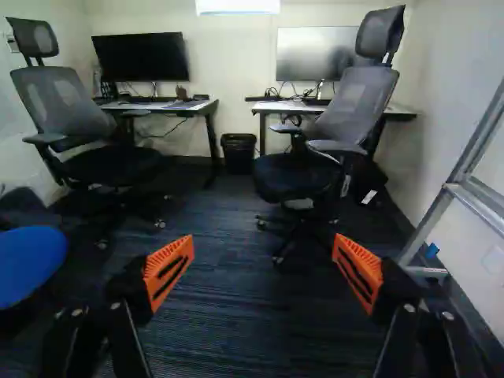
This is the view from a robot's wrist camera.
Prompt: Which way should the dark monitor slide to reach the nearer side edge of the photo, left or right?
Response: Left.

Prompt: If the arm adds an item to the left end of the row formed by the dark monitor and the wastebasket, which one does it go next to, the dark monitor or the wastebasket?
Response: The dark monitor.

